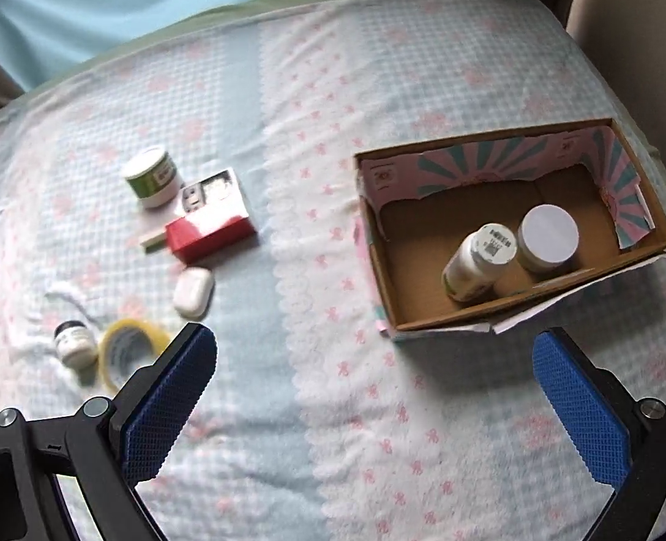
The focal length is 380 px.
What depth does the camera see the red carton located at 213,231 at?
A) 35 inches
B) 50 inches
C) 17 inches
D) 24 inches
C
What depth does the camera see the small jar located at 72,336 at?
A) 41 inches
B) 66 inches
C) 25 inches
D) 15 inches
D
What depth does the camera see pixel 462,232 at?
A) 16 inches
B) 57 inches
C) 31 inches
D) 108 inches
A
What depth does the camera see pixel 390,367 at?
A) 9 inches
B) 15 inches
B
What depth does the camera see pixel 134,11 at?
A) 29 inches
B) 50 inches
A
What depth does the camera see pixel 373,481 at?
A) 39 inches
B) 23 inches
C) 8 inches
D) 13 inches
D
